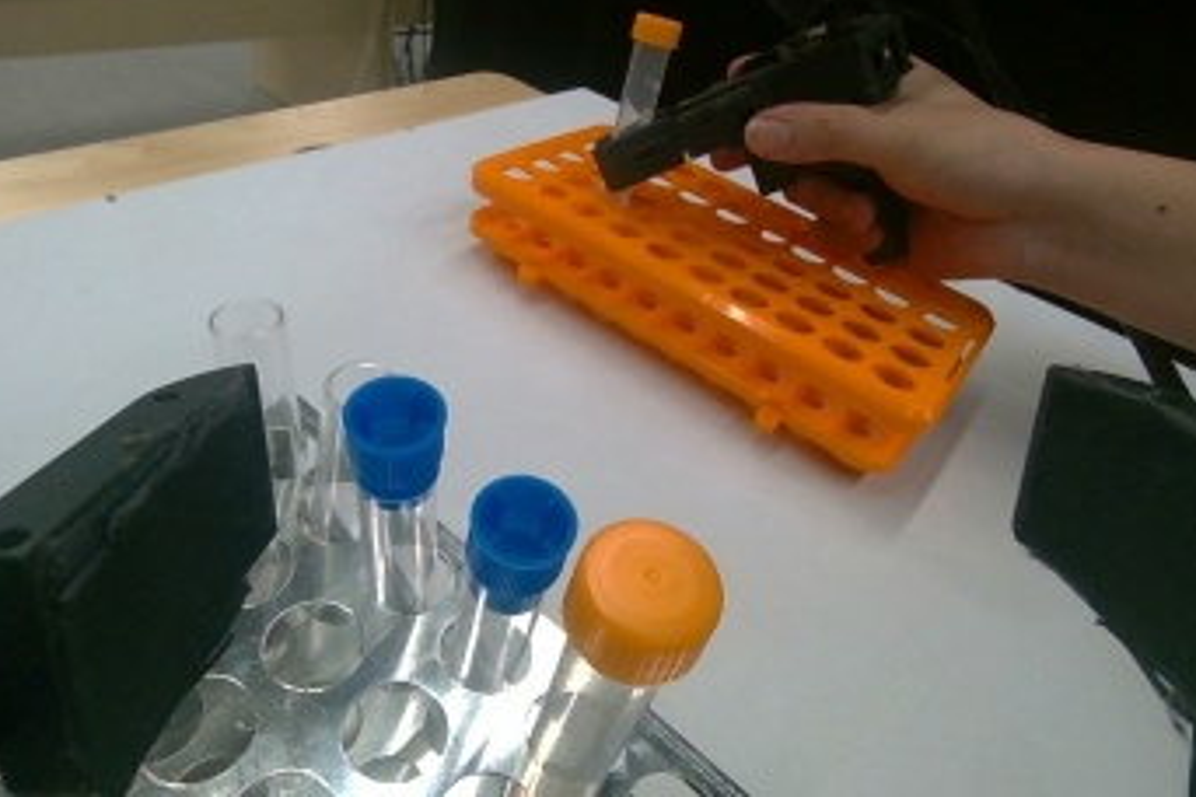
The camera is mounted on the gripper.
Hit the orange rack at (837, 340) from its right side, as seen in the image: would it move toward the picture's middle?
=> yes
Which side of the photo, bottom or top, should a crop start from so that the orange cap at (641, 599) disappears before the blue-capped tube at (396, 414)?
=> bottom
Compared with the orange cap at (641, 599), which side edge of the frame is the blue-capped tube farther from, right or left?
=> right
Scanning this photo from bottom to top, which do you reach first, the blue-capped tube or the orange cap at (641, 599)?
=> the orange cap
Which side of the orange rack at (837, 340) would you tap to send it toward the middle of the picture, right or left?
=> right
